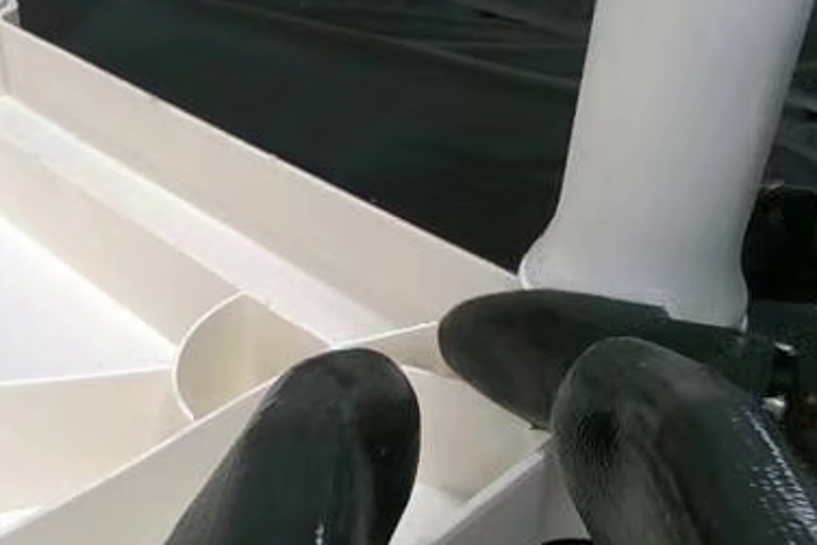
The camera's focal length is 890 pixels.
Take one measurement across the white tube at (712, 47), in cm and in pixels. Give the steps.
True size ≈ 4.1 cm
Endpoints: (593, 18), (791, 67)
Size in pixels = √((791 − 593)² + (67 − 18)²) = 204 px
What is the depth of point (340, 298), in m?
0.270
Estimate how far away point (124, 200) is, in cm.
31.5
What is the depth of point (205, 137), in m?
0.304
